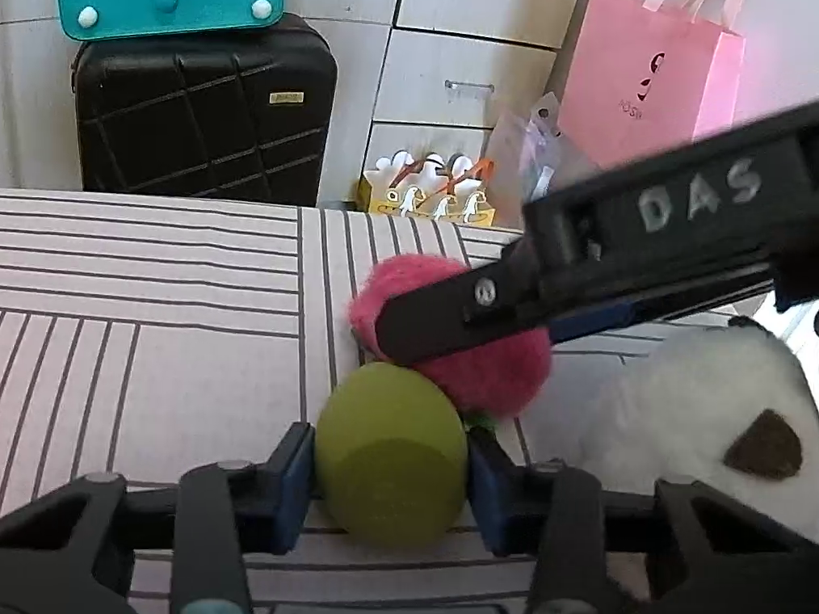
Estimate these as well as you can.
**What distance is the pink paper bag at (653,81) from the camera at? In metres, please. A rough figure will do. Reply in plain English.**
Along the camera's viewing axis, the pink paper bag at (653,81) is 0.73 m out.

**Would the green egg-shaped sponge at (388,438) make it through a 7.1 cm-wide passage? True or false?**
True

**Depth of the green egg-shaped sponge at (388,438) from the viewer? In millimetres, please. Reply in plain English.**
The z-distance from the camera to the green egg-shaped sponge at (388,438) is 128 mm.

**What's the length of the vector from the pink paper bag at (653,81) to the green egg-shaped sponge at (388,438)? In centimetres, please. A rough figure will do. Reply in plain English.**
distance from the pink paper bag at (653,81) to the green egg-shaped sponge at (388,438) is roughly 78 cm

